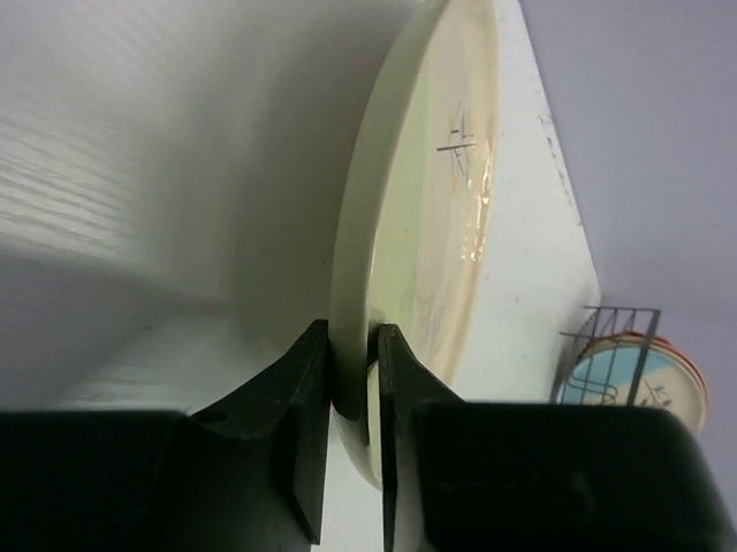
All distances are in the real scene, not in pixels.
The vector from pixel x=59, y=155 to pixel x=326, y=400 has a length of 0.09 m.
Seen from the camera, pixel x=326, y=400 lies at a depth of 0.12 m.
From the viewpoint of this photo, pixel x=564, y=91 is 0.37 m away.
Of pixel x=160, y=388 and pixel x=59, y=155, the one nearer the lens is pixel x=59, y=155.
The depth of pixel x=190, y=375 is 0.15 m.
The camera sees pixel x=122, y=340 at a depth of 0.12 m.
